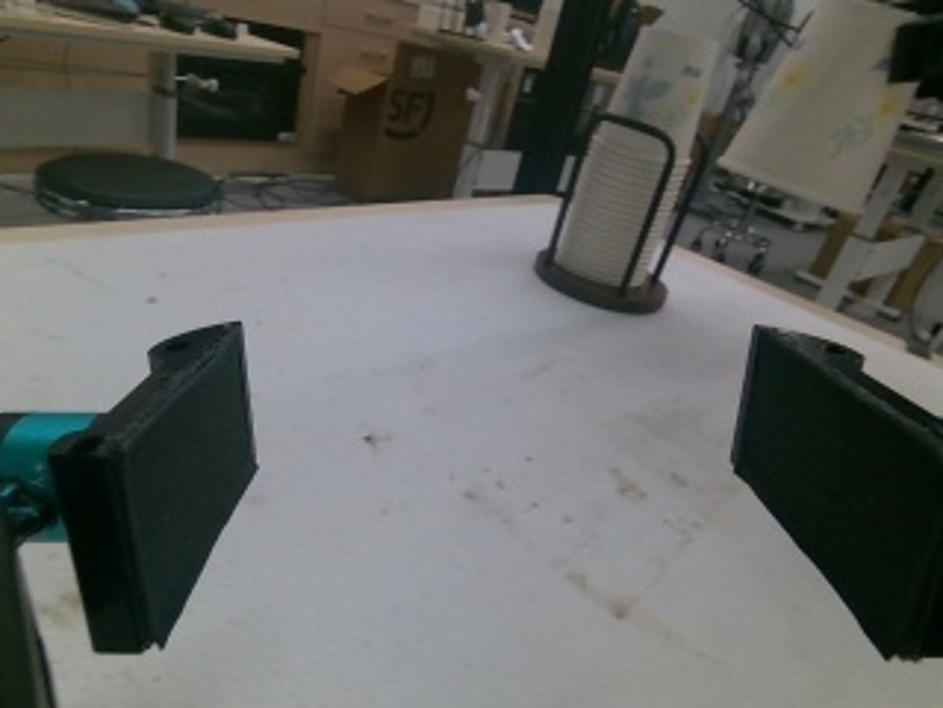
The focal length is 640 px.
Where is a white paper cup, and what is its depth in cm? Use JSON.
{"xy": [811, 143], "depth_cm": 29.0}
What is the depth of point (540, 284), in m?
0.49
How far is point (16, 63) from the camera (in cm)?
184.5
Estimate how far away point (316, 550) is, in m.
0.22
